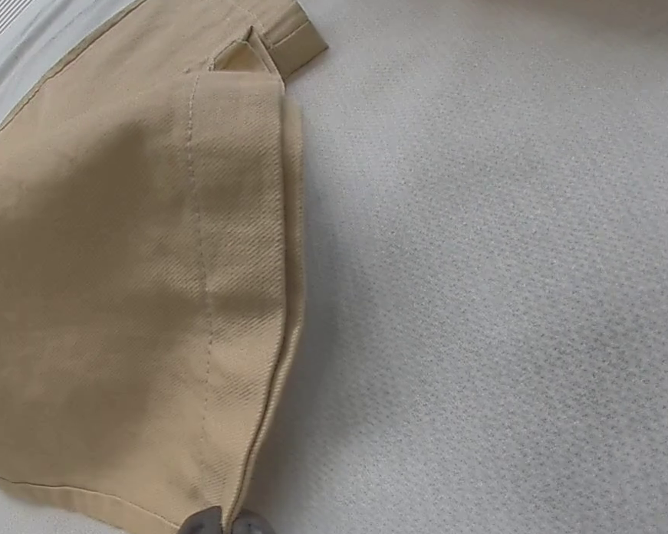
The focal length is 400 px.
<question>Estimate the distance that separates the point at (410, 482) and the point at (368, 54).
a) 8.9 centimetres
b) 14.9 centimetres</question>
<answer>b) 14.9 centimetres</answer>
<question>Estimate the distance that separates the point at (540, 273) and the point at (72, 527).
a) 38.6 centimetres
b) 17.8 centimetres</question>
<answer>b) 17.8 centimetres</answer>
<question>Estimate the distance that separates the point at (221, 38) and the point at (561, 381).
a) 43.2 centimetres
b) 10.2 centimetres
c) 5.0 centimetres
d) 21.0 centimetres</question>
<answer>d) 21.0 centimetres</answer>
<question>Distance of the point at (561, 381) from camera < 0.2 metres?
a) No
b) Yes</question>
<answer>b) Yes</answer>
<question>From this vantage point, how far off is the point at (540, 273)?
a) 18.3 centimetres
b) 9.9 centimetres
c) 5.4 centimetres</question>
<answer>b) 9.9 centimetres</answer>
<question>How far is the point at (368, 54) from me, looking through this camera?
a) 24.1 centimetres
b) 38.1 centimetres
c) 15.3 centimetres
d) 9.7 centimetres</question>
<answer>c) 15.3 centimetres</answer>
